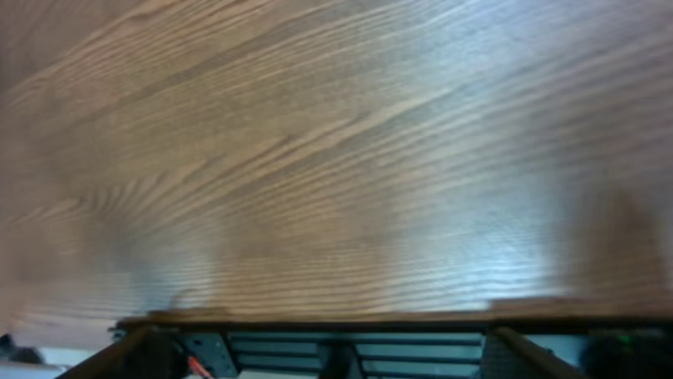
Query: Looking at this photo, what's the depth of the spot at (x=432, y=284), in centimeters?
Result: 36.9 centimeters
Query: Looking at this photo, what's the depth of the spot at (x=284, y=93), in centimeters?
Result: 36.6 centimeters
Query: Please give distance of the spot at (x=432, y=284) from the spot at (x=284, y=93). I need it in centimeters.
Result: 21.9 centimeters
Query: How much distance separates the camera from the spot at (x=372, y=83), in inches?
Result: 13.0 inches
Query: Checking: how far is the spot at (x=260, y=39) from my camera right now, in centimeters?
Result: 35.7 centimeters
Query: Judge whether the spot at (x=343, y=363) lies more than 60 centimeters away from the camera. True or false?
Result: false
